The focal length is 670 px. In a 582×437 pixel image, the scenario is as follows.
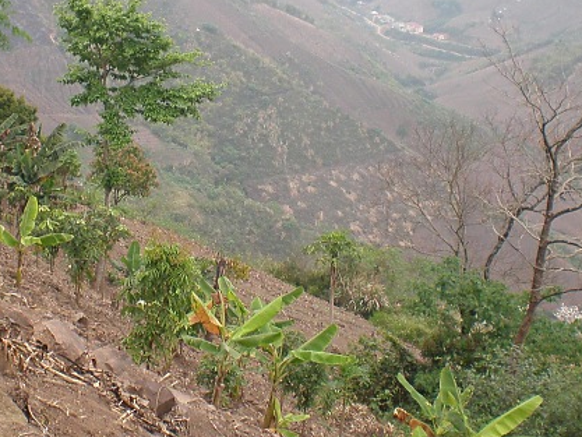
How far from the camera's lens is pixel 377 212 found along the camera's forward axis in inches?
1592

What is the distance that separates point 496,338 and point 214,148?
31.1 metres

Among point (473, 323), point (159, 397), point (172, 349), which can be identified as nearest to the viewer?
point (159, 397)

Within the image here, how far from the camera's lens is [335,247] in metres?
15.7

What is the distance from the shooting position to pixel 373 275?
2073 centimetres

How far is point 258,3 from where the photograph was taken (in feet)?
220

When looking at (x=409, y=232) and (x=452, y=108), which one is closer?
(x=409, y=232)

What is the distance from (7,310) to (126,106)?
6672 millimetres

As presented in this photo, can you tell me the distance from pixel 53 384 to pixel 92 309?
4834 mm

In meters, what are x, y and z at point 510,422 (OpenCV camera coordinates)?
(1.73, 1.63, 5.68)

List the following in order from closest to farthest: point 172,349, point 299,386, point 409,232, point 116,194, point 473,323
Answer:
point 172,349 → point 299,386 → point 473,323 → point 116,194 → point 409,232

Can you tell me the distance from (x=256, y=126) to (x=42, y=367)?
38.4 metres

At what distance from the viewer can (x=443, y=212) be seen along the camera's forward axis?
16.1m

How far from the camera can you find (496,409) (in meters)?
7.26

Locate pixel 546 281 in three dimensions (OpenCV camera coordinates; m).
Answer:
(5.33, 1.30, 14.93)

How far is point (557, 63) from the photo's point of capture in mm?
65872

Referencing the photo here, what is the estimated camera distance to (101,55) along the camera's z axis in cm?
1110

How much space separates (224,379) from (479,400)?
2.86 m

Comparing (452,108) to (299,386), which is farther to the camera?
(452,108)

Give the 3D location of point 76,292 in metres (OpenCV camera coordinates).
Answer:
(-3.02, 1.04, 9.13)

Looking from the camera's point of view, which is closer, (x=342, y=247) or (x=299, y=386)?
(x=299, y=386)

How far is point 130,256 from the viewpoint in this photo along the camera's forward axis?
8472 millimetres

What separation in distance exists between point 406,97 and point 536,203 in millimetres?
48079
